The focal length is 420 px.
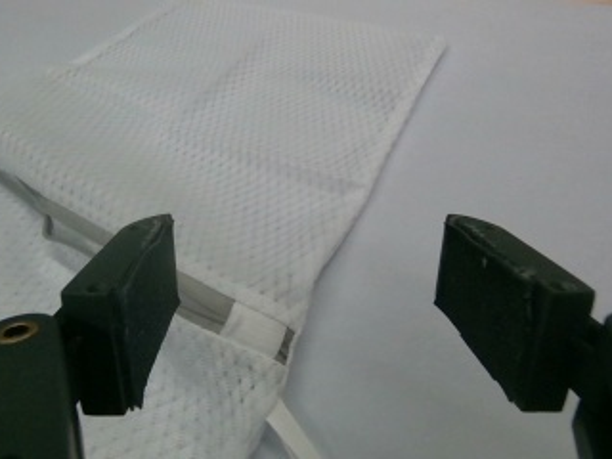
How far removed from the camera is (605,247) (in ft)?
0.683

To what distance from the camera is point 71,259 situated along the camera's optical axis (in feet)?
0.716

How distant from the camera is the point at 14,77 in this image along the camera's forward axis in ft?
1.157

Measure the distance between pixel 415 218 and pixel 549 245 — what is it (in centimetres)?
6.5

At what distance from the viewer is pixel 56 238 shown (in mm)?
228

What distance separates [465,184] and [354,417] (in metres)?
0.144

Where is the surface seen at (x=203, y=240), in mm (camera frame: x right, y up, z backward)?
(-56, -6, -222)

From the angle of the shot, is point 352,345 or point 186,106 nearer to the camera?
point 352,345

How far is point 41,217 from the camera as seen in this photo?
23.9cm

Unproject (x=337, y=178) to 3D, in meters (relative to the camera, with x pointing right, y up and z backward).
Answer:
(0.018, 0.030, -0.248)

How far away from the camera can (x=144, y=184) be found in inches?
9.90

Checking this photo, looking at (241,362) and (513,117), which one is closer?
(241,362)

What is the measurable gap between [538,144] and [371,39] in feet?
0.547

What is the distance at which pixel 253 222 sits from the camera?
0.229 metres

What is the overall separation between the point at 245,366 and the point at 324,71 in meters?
0.239

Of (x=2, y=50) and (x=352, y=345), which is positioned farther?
(x=2, y=50)

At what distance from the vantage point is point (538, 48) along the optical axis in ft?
1.074
